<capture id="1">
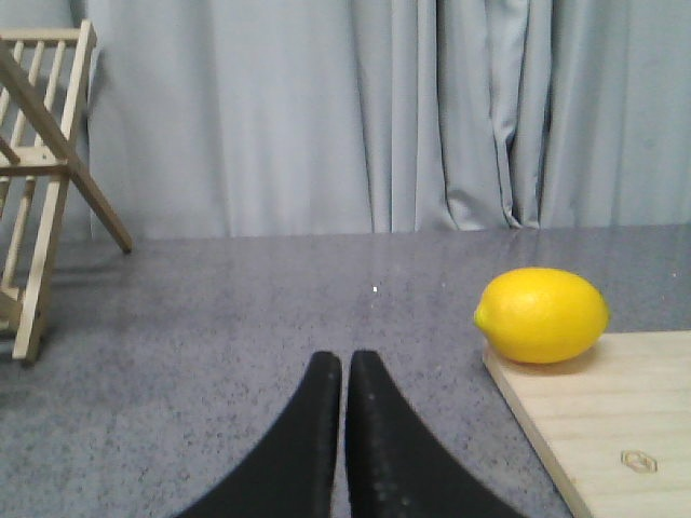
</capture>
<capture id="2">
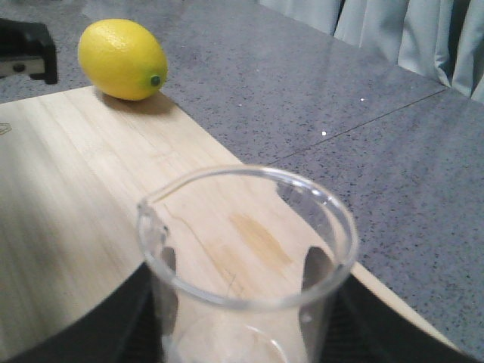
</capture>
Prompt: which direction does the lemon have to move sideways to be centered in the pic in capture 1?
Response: Left

